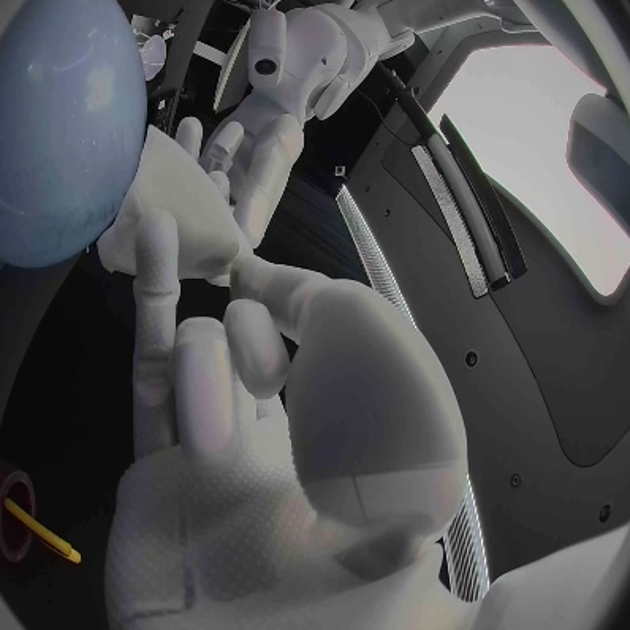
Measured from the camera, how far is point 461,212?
1.423ft

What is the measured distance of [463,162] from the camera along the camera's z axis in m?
0.402

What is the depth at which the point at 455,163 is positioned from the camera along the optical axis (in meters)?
0.425

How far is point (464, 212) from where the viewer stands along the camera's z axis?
0.425 metres

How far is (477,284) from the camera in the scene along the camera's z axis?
40.8cm
